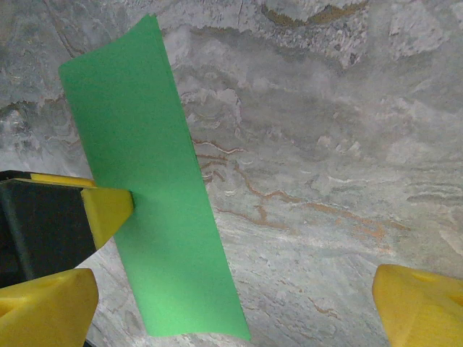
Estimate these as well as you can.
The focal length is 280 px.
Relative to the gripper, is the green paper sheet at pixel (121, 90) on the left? Yes
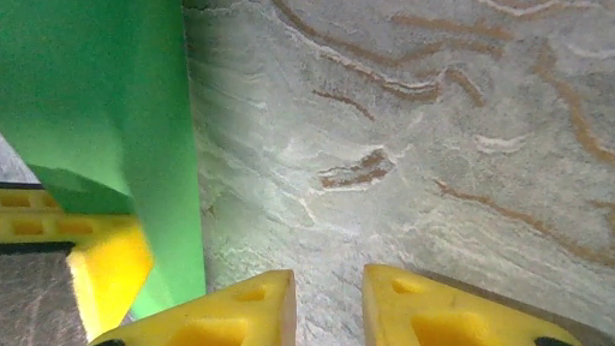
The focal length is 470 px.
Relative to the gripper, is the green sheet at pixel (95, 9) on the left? Yes
